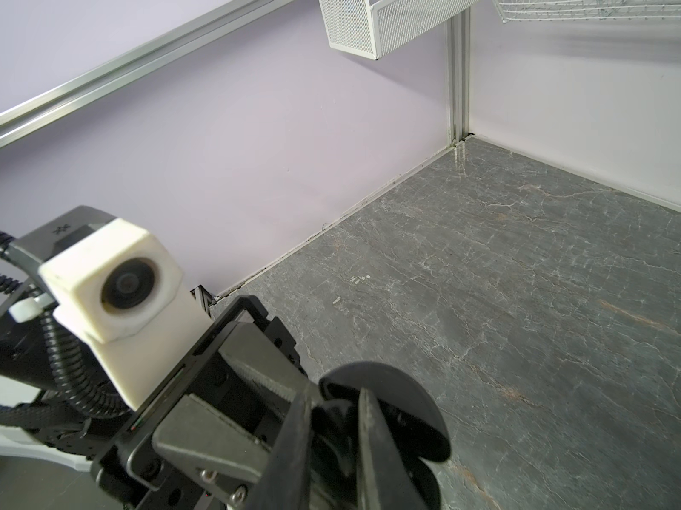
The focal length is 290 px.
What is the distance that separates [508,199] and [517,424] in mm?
361

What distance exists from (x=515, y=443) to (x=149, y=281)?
1.250ft

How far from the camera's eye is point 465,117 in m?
0.70

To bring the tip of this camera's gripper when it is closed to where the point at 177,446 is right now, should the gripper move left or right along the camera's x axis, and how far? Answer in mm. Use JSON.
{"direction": "left", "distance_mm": 61}

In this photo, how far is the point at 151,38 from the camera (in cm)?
38.4

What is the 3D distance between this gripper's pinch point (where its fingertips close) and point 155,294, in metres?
0.08

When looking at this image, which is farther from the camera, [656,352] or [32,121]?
[32,121]

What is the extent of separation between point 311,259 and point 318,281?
62 mm

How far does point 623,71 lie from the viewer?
42.3 cm

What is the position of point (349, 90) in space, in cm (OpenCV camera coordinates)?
(1.7, -30.3, 55.5)

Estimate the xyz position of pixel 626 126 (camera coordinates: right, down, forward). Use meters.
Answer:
(0.442, -0.187, 0.451)

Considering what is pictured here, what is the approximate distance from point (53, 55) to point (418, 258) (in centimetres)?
58.6

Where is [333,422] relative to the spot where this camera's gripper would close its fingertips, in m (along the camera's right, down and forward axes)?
(0.001, 0.006, 0.003)

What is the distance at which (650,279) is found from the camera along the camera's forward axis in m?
0.38

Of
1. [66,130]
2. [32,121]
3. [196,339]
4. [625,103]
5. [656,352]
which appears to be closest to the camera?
[196,339]

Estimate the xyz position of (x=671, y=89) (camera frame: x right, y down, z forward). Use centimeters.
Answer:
(44.5, -20.9, 39.2)

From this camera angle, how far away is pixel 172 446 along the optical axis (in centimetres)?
11.5

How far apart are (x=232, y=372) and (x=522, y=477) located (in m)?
0.32

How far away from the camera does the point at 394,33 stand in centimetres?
38.4

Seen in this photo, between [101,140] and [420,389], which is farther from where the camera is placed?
[101,140]

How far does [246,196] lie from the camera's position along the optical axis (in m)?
0.56

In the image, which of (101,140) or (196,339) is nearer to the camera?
(196,339)

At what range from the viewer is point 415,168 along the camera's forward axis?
703mm

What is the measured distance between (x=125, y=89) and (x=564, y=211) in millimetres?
704

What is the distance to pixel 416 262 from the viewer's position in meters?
0.51

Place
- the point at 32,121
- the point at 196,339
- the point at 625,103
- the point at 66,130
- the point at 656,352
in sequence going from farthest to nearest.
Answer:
the point at 625,103
the point at 66,130
the point at 32,121
the point at 656,352
the point at 196,339

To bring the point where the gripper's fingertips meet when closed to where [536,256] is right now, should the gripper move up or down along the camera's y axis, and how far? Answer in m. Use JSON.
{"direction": "up", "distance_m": 0.046}
